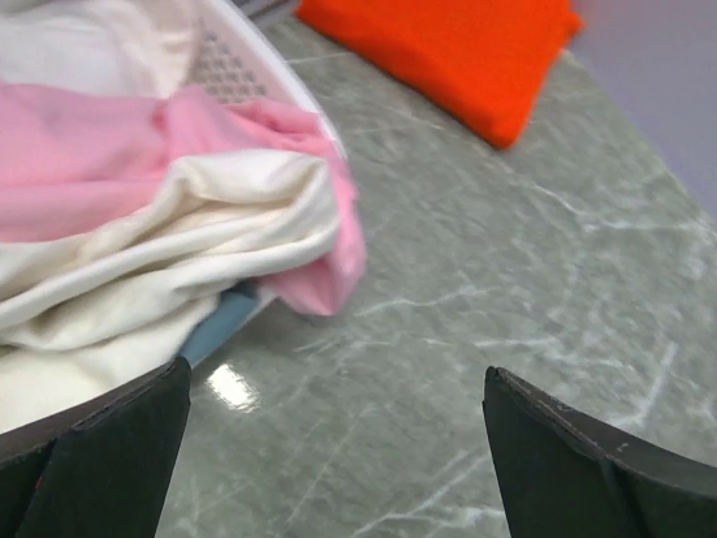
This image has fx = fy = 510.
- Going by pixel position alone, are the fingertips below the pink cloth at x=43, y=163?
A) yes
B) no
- A) yes
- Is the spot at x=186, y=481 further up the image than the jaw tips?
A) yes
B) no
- B) no
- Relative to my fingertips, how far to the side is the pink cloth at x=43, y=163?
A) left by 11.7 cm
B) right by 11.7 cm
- A) left by 11.7 cm
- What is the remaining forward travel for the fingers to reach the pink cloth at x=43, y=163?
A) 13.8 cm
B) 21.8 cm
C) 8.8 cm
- C) 8.8 cm
